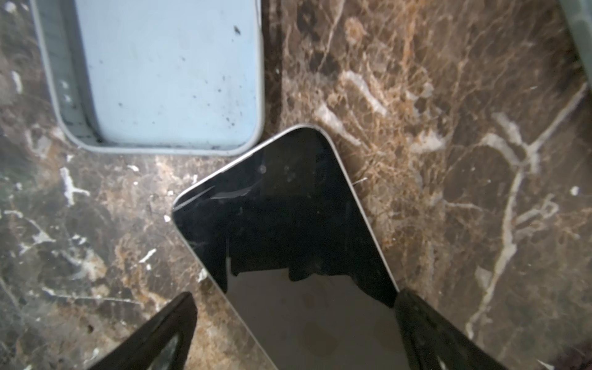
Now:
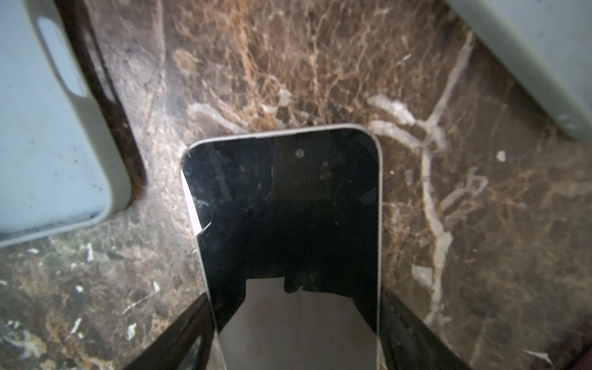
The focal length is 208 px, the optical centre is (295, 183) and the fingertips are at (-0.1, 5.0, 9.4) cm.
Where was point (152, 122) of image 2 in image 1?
[303, 76]
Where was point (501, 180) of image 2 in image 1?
[568, 210]
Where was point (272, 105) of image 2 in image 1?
[415, 94]
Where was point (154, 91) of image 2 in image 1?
[316, 47]
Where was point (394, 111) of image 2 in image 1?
[508, 129]
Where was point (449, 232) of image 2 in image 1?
[515, 244]
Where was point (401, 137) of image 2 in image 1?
[506, 153]
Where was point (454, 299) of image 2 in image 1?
[500, 304]
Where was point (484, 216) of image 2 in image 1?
[546, 238]
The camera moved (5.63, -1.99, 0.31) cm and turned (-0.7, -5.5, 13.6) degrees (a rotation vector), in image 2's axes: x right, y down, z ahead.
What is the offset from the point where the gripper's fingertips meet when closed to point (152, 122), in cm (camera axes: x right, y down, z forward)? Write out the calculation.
Same point in image 1: (303, 76)
Lens distortion: small
Corrected for the turn = (303, 76) rotated by (0.7, 5.5, -13.6) degrees = (297, 71)
Shift in x = 297 − 152 = 145 px
Pixels from centre = 297 − 295 = 2 px
Depth = (focal length × move right − pixels from centre × move ahead) ÷ shift = (208 × 5.63 − 2 × 0.31) ÷ 145 = (1171.04 − 0.62) ÷ 145 = 1170.42 ÷ 145 = 8.1 cm
Right of the camera ≈ -5.6 cm
Down from the camera ≈ -2.2 cm
From the fingertips = (right, down, depth) − fingertips = (-5.6, -2.2, 8.1) − (-0.1, 5.0, 9.4) = (-5.5, -7.2, -1.3) cm
Between the fingers? no
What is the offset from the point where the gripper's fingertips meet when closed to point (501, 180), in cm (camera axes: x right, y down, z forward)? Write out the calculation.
Same point in image 1: (568, 210)
Lens distortion: small
Corrected for the turn = (568, 210) rotated by (0.7, 5.5, -13.6) degrees = (629, 134)
Shift in x = 629 − 501 = 128 px
Pixels from centre = 629 − 295 = 334 px
Depth = (focal length × move right − pixels from centre × move ahead) ÷ shift = (208 × 5.63 − 334 × 0.31) ÷ 128 = (1171.04 − 103.54) ÷ 128 = 1067.5 ÷ 128 = 8.3 cm
Right of the camera = (x − centre x) × depth ÷ focal length = (501 − 295) × 8.3 ÷ 208 = 8.2 cm
Down from the camera = (y − centre y) × depth ÷ focal length = (180 − 183) × 8.3 ÷ 208 = -0.1 cm
From the fingertips = (right, down, depth) − fingertips = (8.2, -0.1, 8.3) − (-0.1, 5.0, 9.4) = (8.3, -5.1, -1.1) cm
Between the fingers? no
